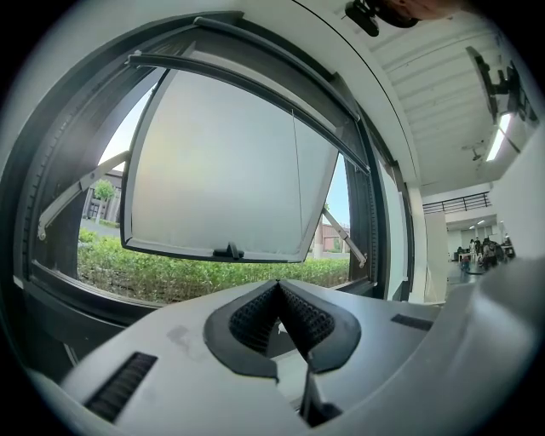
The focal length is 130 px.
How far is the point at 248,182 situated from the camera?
0.47 meters

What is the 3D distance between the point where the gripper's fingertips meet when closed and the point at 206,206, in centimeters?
40.3

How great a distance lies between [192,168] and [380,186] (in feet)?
2.25

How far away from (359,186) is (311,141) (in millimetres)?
306

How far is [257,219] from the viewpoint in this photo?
518 mm

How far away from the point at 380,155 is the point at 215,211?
2.07 m

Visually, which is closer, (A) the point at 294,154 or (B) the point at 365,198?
(B) the point at 365,198

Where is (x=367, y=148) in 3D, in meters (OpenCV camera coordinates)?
(0.417, -0.314, 0.470)

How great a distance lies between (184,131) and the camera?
0.32 metres

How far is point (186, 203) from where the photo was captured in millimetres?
379

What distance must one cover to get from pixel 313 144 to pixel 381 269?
23.87 inches

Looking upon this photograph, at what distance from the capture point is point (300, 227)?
63.3 cm

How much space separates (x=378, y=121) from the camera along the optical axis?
1.05m

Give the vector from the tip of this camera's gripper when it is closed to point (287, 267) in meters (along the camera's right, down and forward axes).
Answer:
(0.137, 0.561, 1.392)

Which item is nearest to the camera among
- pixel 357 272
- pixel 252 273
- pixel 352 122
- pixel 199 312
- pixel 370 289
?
pixel 199 312

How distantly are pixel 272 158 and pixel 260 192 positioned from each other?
0.14m

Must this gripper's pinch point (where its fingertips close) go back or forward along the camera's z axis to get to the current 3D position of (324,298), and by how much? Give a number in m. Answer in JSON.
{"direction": "back", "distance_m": 0.039}

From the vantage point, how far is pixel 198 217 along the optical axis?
40.9 cm

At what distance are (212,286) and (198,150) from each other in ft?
3.31

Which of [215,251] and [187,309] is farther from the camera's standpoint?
[215,251]

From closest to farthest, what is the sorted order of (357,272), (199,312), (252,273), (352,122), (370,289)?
(199,312)
(370,289)
(357,272)
(352,122)
(252,273)

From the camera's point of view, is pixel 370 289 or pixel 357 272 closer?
pixel 370 289

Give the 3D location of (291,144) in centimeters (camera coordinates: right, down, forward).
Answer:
(7.0, -31.8, 51.2)

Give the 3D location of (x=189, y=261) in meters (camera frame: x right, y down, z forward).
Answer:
(-0.723, 0.374, 0.935)

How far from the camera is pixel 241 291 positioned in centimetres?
8.5

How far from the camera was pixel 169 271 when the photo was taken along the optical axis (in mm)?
875

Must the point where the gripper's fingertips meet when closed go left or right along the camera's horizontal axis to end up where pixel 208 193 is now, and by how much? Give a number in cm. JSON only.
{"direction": "left", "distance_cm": 23.9}
